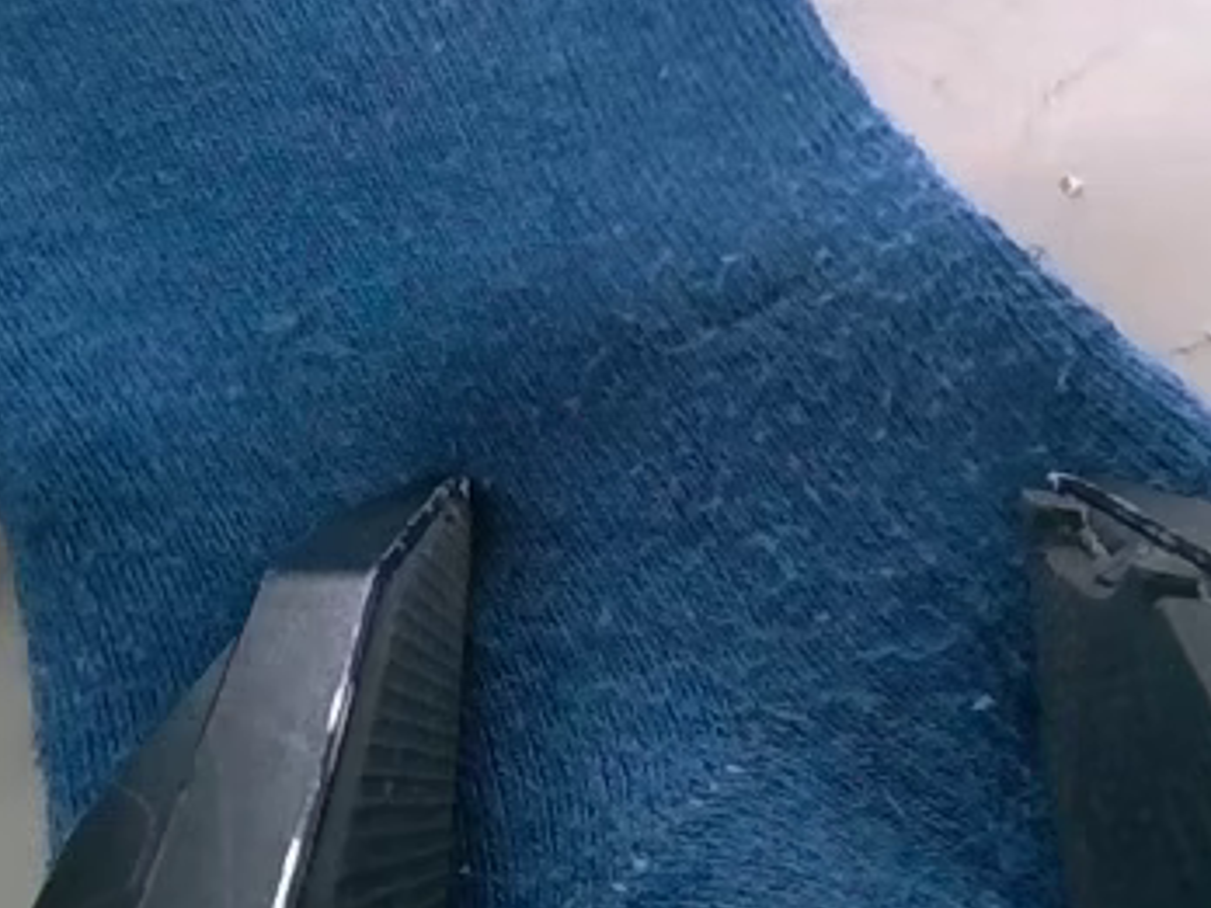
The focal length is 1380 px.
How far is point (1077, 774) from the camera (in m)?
0.082
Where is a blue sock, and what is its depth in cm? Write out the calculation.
Position in the image: (318, 92)
Opposite edges: (45, 763), (836, 57)
Span in the image = √((836 - 45)² + (763 - 57)²) = 1060 px
Real span ≈ 7.9 cm
Depth = focal length · real span / span in the image = 1380 · 7.9 / 1060 = 10.3 cm
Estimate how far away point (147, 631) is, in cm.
9.4
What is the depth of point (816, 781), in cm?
9.4
